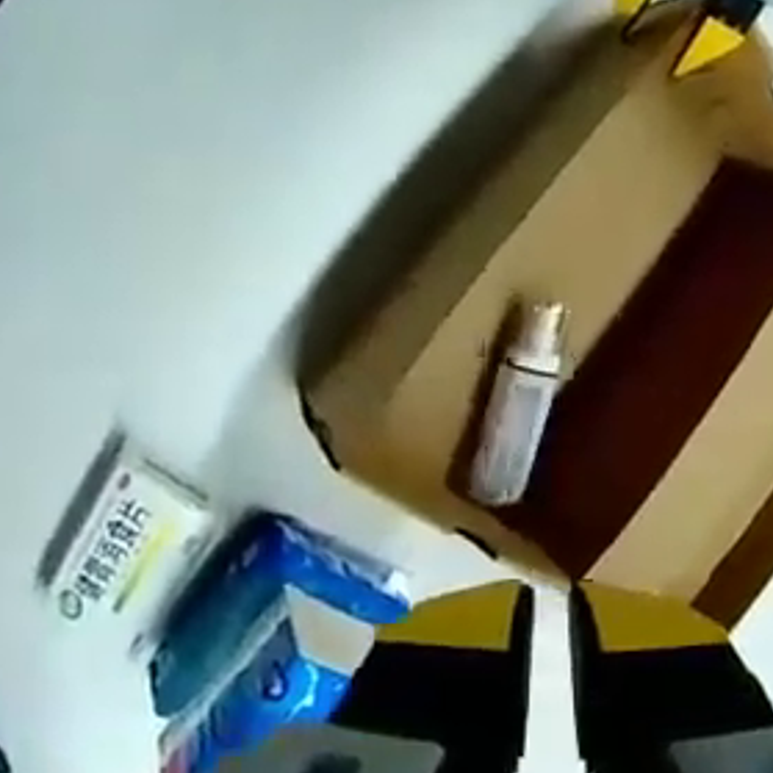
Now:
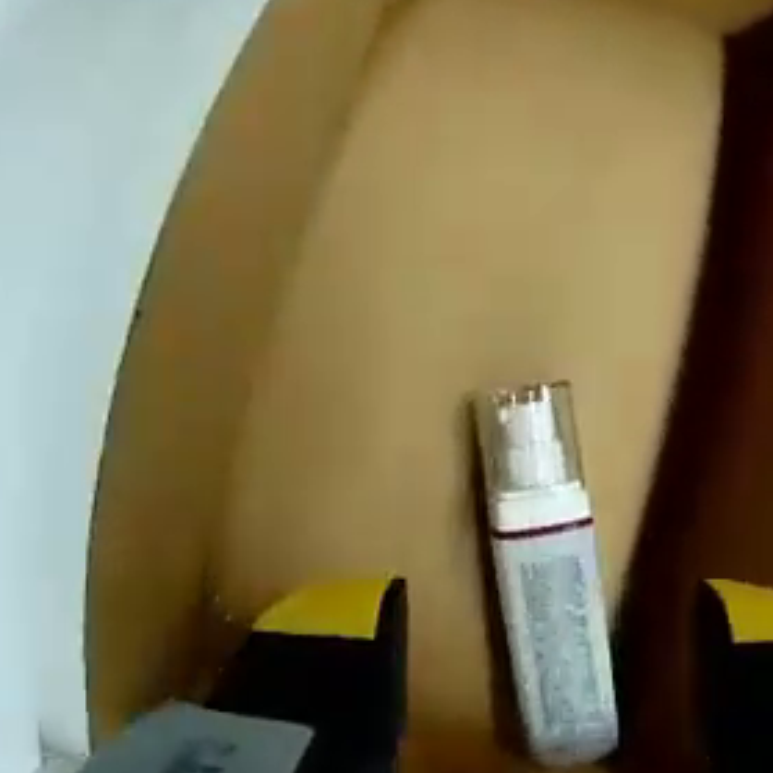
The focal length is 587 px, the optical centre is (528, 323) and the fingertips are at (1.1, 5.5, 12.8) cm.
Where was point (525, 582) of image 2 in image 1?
[513, 392]
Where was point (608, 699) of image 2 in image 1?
[525, 474]
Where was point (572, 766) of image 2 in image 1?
[481, 510]
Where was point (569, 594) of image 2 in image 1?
[527, 409]
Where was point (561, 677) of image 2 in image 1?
[503, 452]
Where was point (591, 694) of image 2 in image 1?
[519, 467]
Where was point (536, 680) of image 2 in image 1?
[490, 449]
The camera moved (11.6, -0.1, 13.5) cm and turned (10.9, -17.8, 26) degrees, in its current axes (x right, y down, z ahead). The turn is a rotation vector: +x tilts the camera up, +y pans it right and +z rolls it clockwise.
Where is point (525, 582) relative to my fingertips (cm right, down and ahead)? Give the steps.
Match in image 1: (513, 392)
Lens distortion: large, but it mostly cancels out here
Without the rotation = (513, 392) rotated by (-10.9, 17.8, -26) degrees = (760, 469)
Shift in x = 760 - 525 = 235 px
Pixels from centre = 760 - 528 = 232 px
Depth = (focal length * move right - pixels from centre * move ahead) / shift = (587 * 11.6 - 232 * 13.5) / 235 = (6809.2 - 3132) / 235 = 3677.2 / 235 = 15.6 cm
Right of the camera: about -0.1 cm
Down from the camera: about 7.4 cm
Offset = (right, down, depth) - fingertips = (-0.1, 7.4, 15.6) - (1.1, 5.5, 12.8) = (-1.2, 1.9, 2.8) cm
Between the fingers? no
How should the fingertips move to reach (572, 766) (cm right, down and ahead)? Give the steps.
Match in image 1: (481, 510)
Lens distortion: large, but it mostly cancels out here
Without the rotation = (481, 510) rotated by (-10.9, 17.8, -26) degrees = (792, 610)
Shift in x = 792 - 572 = 220 px
Pixels from centre = 792 - 528 = 264 px
Depth = (focal length * move right - pixels from centre * move ahead) / shift = (587 * 11.6 - 264 * 13.5) / 220 = (6809.2 - 3564) / 220 = 3245.2 / 220 = 14.8 cm
Right of the camera: about 1.4 cm
Down from the camera: about 14.2 cm
Offset = (right, down, depth) - fingertips = (1.4, 14.2, 14.8) - (1.1, 5.5, 12.8) = (0.3, 8.7, 2.0) cm
Between the fingers? no
